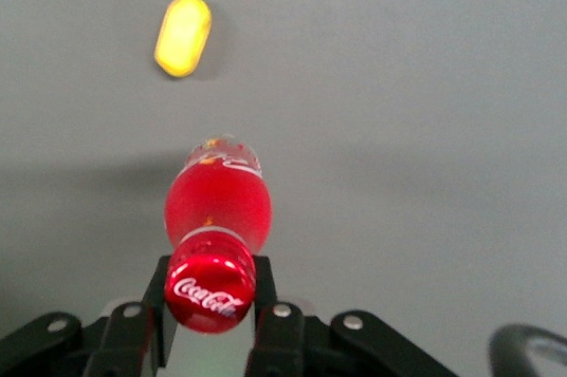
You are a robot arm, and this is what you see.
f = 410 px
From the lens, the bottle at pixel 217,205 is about 6.7 in away.
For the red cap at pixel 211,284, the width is 1.0 in.
